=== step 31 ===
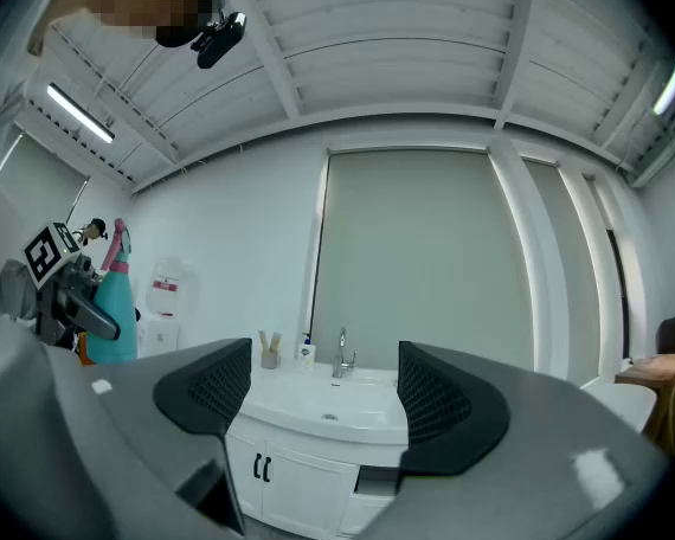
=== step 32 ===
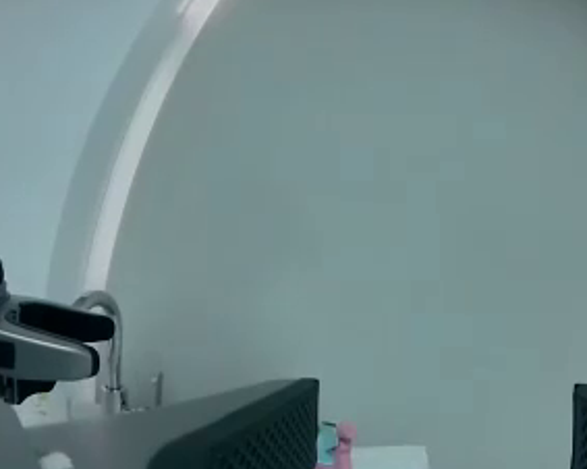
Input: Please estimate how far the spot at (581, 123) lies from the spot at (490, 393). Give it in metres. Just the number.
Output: 0.79
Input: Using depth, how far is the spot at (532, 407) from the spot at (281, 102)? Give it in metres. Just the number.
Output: 0.95
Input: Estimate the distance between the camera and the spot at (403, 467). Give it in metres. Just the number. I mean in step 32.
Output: 0.41
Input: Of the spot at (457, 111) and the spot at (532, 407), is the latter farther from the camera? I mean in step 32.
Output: no
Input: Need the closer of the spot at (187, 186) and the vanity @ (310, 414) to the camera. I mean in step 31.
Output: vanity @ (310, 414)
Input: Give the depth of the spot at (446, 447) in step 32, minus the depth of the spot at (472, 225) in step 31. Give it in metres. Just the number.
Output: -0.55
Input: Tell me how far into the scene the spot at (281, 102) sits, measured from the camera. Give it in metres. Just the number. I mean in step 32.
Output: 0.80
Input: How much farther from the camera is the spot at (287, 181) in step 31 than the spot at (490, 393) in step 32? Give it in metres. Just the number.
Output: 0.74
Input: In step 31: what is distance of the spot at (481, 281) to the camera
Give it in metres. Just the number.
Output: 0.98
